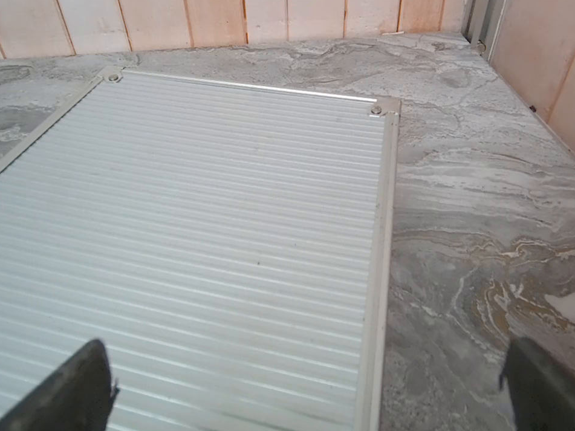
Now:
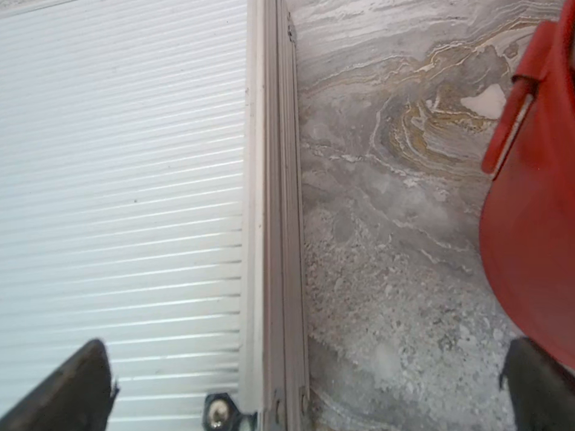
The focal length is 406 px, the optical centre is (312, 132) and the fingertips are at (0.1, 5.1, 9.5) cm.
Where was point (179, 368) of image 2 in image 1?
out of view
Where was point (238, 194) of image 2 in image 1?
[362, 290]
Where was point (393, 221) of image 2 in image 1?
[470, 392]
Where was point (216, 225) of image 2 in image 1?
[337, 312]
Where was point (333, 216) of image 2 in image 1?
[407, 363]
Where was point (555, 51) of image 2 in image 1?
out of view
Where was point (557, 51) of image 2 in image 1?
out of view
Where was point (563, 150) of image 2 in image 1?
out of view
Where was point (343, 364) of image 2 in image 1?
out of view
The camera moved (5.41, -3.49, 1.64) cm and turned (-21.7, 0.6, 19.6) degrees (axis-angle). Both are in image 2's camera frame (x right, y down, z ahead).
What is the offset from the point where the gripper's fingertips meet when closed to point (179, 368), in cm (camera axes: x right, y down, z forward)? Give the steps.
In image 1: out of view, so can't triangulate
Depth by eye: about 13.0 cm
Right of the camera: about -4.2 cm
Down from the camera: about 7.1 cm
Offset = (right, down, depth) - fingertips = (-4.2, 7.1, 13.0) - (0.1, 5.1, 9.5) = (-4.3, 2.0, 3.5) cm
Between the fingers? no
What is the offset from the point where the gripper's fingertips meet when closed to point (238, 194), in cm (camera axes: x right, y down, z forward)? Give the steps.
In image 1: (362, 290)
Lens distortion: small
Corrected for the turn = (362, 290) rotated by (21.7, -0.6, -19.6) degrees = (377, 108)
Shift in x = 377 - 238 = 139 px
Pixels from centre = 377 - 312 = 65 px
Depth = (focal length * move right - pixels from centre * move ahead) / shift = (406 * 5.41 - 65 * 1.64) / 139 = (2196.46 - 106.6) / 139 = 2089.86 / 139 = 15.0 cm
Right of the camera: about -2.7 cm
Down from the camera: about 2.1 cm
Offset = (right, down, depth) - fingertips = (-2.7, 2.1, 15.0) - (0.1, 5.1, 9.5) = (-2.8, -3.0, 5.5) cm
Between the fingers? no
